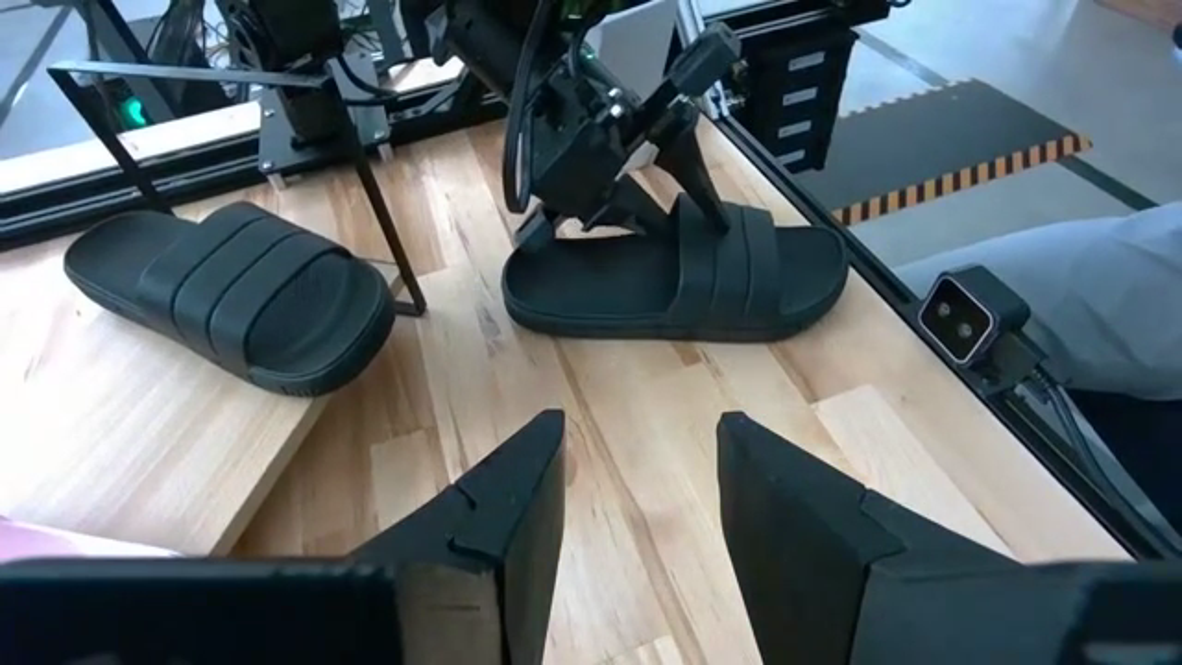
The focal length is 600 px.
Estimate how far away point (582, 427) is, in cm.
38.1
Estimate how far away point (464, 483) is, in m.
0.076
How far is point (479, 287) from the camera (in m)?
0.474
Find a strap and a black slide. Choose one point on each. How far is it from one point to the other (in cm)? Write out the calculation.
Strap: pixel (301, 248), depth ≈ 36.9 cm
Black slide: pixel (241, 285), depth ≈ 34.5 cm
Difference across the image ≈ 3.5 cm
Depth difference = 36.9 - 34.5 = 2.4 cm
Distance = √(difference across the image² + depth difference²) = √(3.5² + 2.4²) = 4.2 cm
